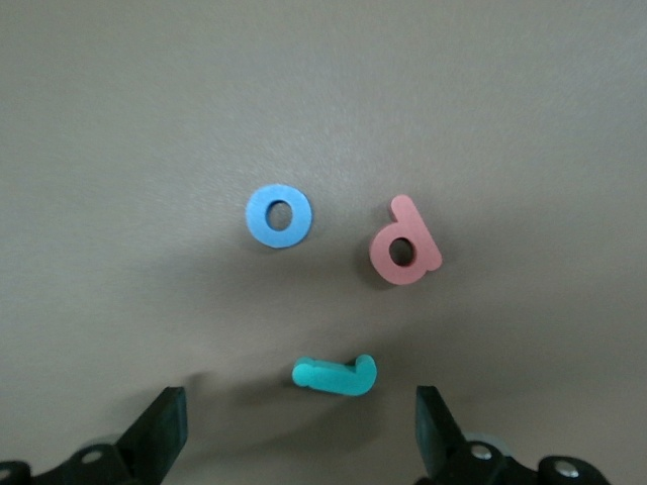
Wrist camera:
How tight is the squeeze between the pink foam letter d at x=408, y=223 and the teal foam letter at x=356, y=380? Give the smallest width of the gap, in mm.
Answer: 31 mm
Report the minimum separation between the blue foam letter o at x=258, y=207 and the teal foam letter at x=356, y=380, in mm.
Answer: 44 mm
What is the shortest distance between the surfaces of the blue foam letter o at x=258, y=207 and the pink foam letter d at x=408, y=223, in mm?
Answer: 25 mm
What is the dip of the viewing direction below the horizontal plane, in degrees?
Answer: 86°
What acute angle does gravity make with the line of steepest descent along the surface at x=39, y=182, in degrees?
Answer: 90°
